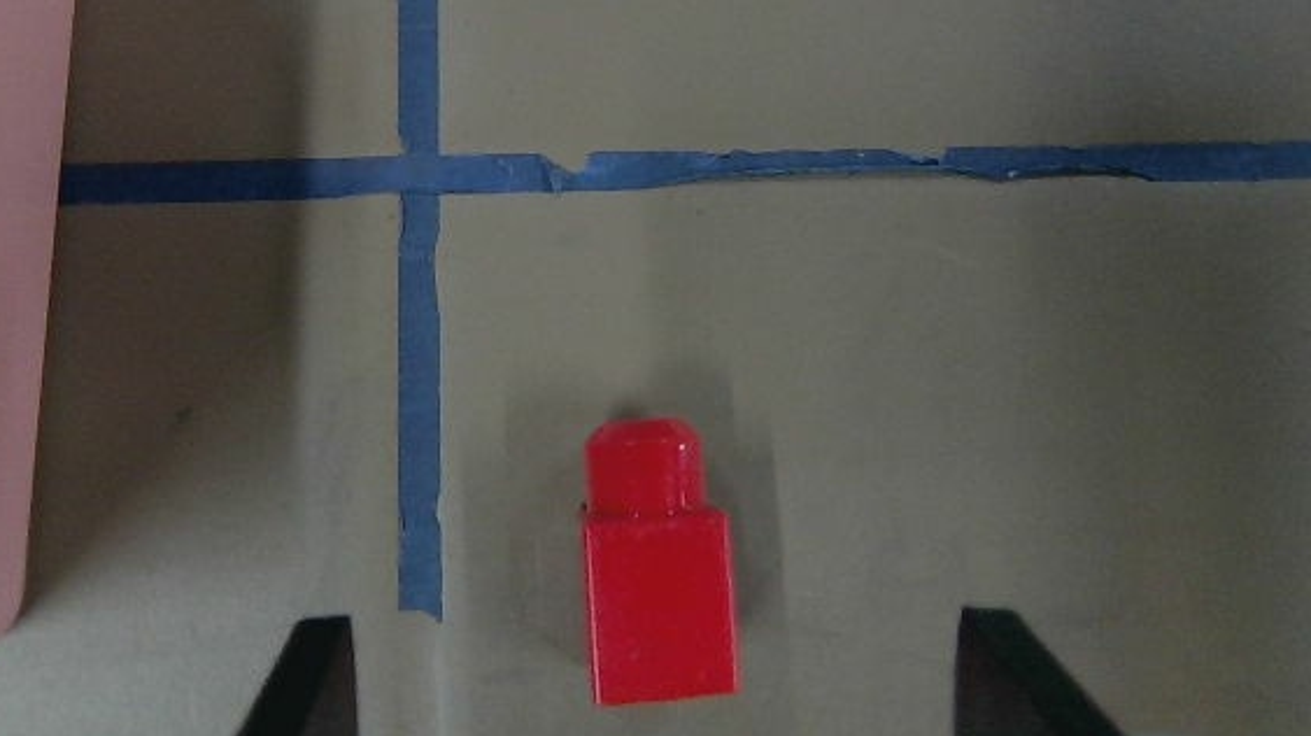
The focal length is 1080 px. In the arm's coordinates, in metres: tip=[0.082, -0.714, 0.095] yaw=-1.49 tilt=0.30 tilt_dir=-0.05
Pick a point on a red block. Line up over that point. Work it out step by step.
Red block: pixel (662, 606)
Spot straight below the gripper: (616, 590)
Offset right in the picture ≈ 0.010 m
Offset up in the picture ≈ -0.004 m
Picture right, in the arm's axes = (cos(yaw), sin(yaw)) = (cos(-1.49), sin(-1.49)) = (0.081, -0.997)
Picture up, in the arm's axes = (-sin(yaw), cos(yaw)) = (0.997, 0.081)
Move = offset right × picture right + offset up × picture up = 0.010 × (0.081, -0.997) + (-0.004) × (0.997, 0.081) = (-0.003, -0.010) m
Target = tip + move = (0.082, -0.714) + (-0.003, -0.010) = (0.079, -0.724) m
Length of the move = √((-0.003)² + (-0.010)²) = 0.010 m
Lined up already (within 0.02 m)? 0.010 < 0.02, so yes
